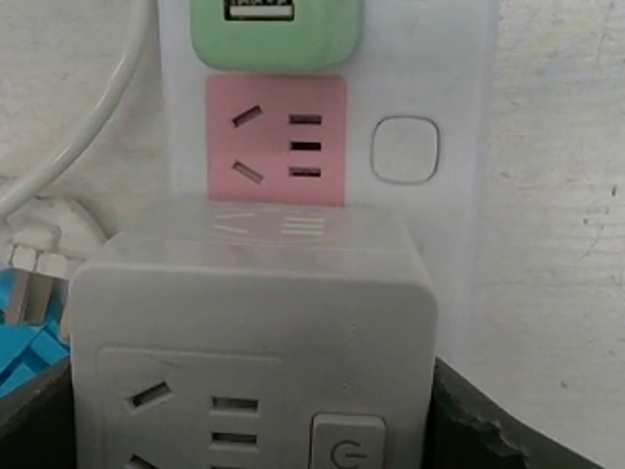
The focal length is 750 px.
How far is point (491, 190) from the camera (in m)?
0.204
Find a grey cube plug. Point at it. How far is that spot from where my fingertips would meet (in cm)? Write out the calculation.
Where the fingertips would meet: at (255, 373), depth ~ 14.9 cm
Grey cube plug: at (251, 300), depth ~ 11.5 cm
Forward = object depth - fingertip depth = 11.5 - 14.9 = -3.4 cm
Right of the fingertips ~ 0.1 cm
Down from the fingertips ~ -1.5 cm
Total distance = sqrt(forward**2 + right**2 + down**2) = sqrt((-3.4)**2 + 0.1**2 + (-1.5)**2) = 3.7 cm
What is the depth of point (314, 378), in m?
0.117
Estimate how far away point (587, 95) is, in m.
0.192
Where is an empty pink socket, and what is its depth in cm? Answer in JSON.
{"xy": [272, 143], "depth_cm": 18.0}
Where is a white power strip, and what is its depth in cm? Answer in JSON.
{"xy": [458, 35], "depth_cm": 16.4}
